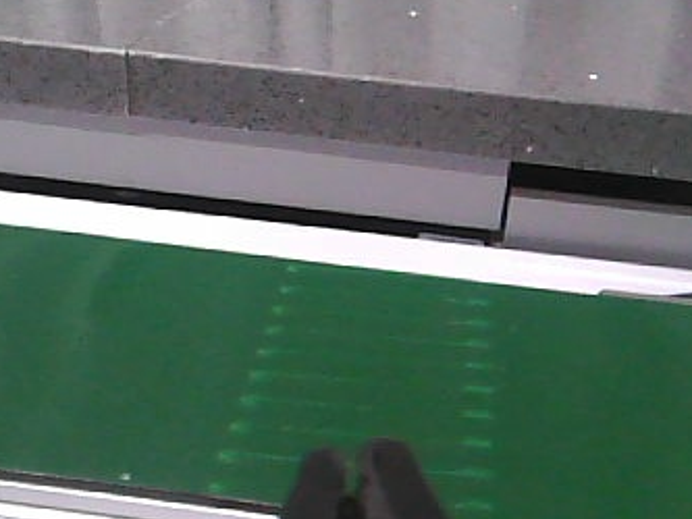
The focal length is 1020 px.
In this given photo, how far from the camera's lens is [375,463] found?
10.7 cm

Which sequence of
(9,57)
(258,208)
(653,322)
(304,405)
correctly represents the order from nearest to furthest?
(304,405) < (653,322) < (9,57) < (258,208)

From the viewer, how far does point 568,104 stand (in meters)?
0.56

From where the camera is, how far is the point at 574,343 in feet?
1.23

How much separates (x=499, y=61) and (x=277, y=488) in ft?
1.28

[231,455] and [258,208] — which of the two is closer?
[231,455]

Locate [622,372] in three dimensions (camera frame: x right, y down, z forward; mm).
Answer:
(97, 40, 360)

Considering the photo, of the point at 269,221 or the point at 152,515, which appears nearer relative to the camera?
the point at 152,515

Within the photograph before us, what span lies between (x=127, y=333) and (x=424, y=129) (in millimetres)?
265

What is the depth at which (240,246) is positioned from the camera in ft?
1.92

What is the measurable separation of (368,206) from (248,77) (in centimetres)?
10.8

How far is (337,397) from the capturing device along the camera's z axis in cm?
33.5

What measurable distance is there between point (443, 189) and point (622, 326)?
233 millimetres

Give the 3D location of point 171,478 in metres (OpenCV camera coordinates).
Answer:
(-0.050, 0.062, 0.293)

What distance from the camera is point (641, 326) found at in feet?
1.28

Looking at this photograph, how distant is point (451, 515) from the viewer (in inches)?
11.32

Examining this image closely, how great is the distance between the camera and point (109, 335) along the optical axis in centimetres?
35.9

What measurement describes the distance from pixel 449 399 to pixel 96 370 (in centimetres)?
11.7

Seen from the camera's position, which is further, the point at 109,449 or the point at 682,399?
the point at 682,399

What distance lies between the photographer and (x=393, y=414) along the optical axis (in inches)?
12.93

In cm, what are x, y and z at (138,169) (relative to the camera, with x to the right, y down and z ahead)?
(-12.6, -5.5, 62.3)

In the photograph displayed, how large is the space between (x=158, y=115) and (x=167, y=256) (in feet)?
0.65

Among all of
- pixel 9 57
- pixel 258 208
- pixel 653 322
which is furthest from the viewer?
pixel 258 208
